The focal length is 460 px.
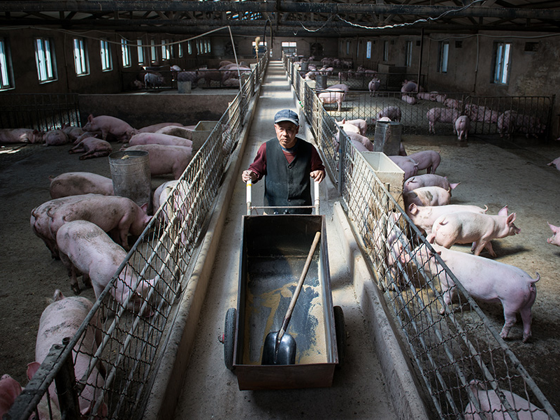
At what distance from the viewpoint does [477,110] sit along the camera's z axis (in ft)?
45.7

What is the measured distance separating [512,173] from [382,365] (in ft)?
25.1

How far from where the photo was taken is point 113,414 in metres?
2.40

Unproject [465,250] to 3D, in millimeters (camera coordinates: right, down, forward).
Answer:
(2429, 532, 5974)

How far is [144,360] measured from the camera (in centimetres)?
320

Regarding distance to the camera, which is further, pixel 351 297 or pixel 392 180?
pixel 392 180

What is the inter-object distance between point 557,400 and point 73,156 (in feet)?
35.1

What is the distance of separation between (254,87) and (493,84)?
8884 mm

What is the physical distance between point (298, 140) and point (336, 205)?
187 cm

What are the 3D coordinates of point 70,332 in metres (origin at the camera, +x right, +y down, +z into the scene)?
(-1.58, 0.93, 3.50)

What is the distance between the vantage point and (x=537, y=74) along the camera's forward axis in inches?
546

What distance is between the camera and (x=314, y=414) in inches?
113

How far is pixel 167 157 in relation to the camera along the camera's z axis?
8.79m

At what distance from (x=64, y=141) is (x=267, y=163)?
997 cm

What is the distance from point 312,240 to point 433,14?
7.60m

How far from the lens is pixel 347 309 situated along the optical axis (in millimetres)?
3963

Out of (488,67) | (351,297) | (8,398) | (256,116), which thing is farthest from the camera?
(488,67)

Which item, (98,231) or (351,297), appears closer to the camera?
(351,297)

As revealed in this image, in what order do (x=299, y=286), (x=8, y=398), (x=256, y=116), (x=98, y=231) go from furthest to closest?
(x=256, y=116)
(x=98, y=231)
(x=299, y=286)
(x=8, y=398)

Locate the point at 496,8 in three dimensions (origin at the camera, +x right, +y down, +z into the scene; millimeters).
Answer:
(4355, -4058, 9174)

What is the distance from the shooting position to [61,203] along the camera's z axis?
18.7ft

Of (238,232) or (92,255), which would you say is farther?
(238,232)

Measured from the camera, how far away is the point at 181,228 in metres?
4.19
